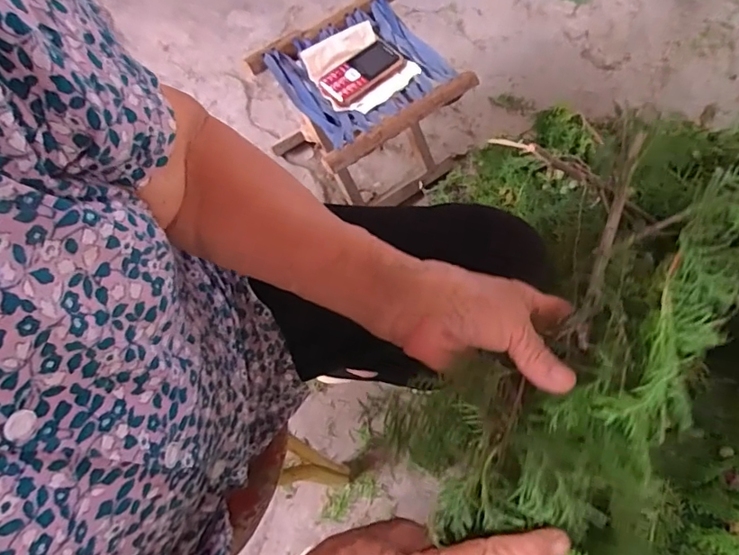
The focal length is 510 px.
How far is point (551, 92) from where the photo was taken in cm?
96.1

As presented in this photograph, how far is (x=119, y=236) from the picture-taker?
0.817ft

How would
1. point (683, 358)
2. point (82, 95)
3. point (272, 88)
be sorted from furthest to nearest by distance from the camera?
point (272, 88) → point (683, 358) → point (82, 95)

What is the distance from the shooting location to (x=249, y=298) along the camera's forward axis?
41.3 centimetres

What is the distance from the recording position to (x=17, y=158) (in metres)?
0.206

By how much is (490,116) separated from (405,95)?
12.65 inches

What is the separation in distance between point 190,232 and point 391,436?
507 mm

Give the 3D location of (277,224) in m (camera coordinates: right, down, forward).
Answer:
(-0.054, -0.032, 0.306)

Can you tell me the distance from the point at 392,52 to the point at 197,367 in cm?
57.0

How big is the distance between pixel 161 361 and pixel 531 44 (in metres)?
1.013

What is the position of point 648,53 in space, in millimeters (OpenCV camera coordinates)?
(564, -453, 984)

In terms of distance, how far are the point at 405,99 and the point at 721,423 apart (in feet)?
1.735

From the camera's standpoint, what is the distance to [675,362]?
0.870ft

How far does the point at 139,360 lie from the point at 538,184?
0.677 m

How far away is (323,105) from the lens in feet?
2.277

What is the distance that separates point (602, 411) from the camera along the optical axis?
0.289 meters

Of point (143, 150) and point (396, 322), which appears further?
point (396, 322)

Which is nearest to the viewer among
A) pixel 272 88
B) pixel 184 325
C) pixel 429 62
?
pixel 184 325

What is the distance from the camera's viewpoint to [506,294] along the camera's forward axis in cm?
30.7

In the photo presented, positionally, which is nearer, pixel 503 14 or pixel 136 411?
pixel 136 411

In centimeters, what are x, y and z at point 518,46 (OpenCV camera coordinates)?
(31.1, -48.1, 102.4)

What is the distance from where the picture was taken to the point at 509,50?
102.4 cm

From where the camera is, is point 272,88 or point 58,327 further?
point 272,88
